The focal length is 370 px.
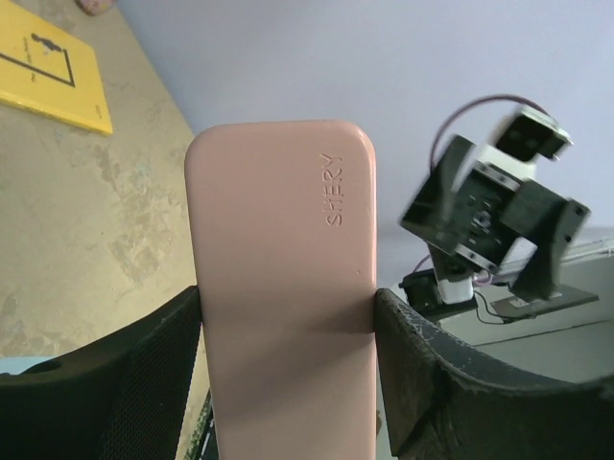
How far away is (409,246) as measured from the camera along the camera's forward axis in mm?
1006

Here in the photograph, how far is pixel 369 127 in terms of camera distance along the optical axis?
841mm

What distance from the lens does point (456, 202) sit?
1.230ft

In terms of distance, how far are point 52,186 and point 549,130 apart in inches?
22.54

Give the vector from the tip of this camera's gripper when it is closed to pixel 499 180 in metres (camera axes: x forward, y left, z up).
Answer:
(0.215, -0.192, 0.076)

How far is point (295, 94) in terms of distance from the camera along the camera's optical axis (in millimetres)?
815

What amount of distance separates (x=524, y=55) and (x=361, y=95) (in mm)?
331

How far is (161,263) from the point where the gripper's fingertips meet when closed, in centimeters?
53.9

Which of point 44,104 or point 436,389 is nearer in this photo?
point 436,389

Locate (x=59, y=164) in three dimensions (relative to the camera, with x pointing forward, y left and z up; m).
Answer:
(0.495, 0.338, 0.092)

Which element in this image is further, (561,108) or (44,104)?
(561,108)

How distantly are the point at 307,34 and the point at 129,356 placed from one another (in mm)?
796

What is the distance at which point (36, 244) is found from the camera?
435 mm

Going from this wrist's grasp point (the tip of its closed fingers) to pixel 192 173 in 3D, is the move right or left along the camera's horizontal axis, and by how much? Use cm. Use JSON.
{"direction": "left", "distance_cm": 3.2}

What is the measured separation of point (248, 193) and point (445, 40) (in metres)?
0.768

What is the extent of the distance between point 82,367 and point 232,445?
87 mm

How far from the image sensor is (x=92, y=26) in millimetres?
629

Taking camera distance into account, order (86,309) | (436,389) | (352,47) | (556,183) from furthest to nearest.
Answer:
(556,183)
(352,47)
(86,309)
(436,389)

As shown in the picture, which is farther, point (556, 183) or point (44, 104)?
point (556, 183)

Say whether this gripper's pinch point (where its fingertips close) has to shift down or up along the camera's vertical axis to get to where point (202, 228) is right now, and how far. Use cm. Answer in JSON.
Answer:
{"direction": "up", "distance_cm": 2.6}

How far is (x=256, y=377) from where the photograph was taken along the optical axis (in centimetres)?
13.6

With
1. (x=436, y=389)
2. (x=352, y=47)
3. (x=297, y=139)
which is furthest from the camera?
(x=352, y=47)

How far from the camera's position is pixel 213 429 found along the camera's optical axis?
2.052 ft

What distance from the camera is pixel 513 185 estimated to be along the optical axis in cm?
36.1

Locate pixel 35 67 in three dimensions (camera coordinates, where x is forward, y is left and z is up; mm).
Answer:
(484, 364, 218)

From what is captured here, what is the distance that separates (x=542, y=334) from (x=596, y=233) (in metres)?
2.802

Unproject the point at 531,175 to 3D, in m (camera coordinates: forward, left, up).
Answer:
(0.371, -0.220, 0.058)
